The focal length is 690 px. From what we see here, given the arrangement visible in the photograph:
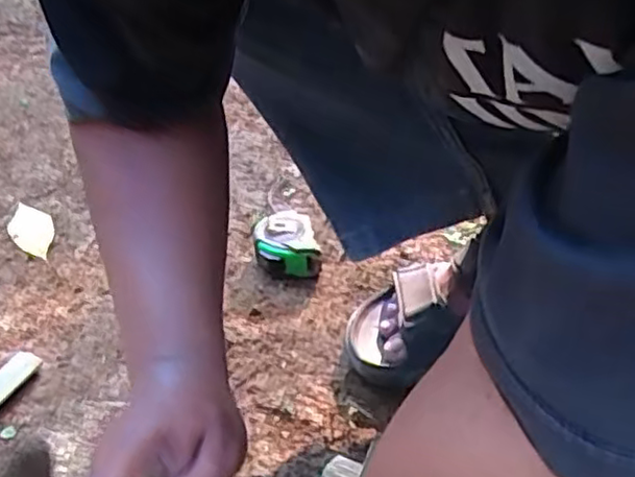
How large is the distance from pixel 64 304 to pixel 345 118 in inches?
14.32

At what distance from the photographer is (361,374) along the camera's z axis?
584mm

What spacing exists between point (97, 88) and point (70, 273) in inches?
16.55

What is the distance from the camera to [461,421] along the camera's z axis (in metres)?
0.262

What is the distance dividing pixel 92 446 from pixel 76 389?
6.7 centimetres

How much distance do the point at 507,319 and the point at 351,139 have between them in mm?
368

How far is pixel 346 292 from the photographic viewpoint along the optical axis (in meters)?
0.703

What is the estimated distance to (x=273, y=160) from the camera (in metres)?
0.938

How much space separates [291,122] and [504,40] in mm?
341

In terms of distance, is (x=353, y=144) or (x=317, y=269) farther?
(x=317, y=269)

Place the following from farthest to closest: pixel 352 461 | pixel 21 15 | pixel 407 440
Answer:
pixel 21 15 → pixel 352 461 → pixel 407 440

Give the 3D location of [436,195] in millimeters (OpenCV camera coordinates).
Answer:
(98, -35, 577)

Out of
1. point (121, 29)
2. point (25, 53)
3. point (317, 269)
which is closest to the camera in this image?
point (121, 29)

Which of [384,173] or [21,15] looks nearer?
[384,173]

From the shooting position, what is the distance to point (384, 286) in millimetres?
711

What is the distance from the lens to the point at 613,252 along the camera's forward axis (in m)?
0.177

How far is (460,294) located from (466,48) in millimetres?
368

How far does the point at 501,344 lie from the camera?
0.732ft

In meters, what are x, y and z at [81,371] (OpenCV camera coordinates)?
(-0.216, 0.122, 0.625)

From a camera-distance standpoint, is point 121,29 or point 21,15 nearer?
point 121,29

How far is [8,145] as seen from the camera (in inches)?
39.83

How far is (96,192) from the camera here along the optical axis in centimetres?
42.7

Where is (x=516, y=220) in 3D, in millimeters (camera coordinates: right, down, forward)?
(59, -5, 207)
